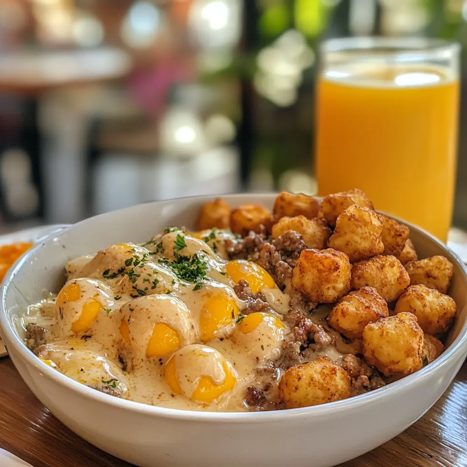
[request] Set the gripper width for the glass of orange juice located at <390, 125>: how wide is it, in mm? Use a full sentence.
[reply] To grasp the glass of orange juice located at <390, 125>, the gripper must open about 85 mm.
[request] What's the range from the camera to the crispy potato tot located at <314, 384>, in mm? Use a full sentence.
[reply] The estimated depth of the crispy potato tot located at <314, 384> from the camera is 348 mm.
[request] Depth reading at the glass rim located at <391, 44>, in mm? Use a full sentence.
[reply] The z-distance from the camera to the glass rim located at <391, 44> is 559 mm.
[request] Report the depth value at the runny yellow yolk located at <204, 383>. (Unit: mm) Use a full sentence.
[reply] The distance from the camera to the runny yellow yolk located at <204, 383> is 349 mm.
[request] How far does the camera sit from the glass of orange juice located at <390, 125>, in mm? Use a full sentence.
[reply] The glass of orange juice located at <390, 125> appears at a camera distance of 529 mm.
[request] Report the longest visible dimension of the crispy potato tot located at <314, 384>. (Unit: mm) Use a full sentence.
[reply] Measured along its longest side, the crispy potato tot located at <314, 384> is about 27 mm.
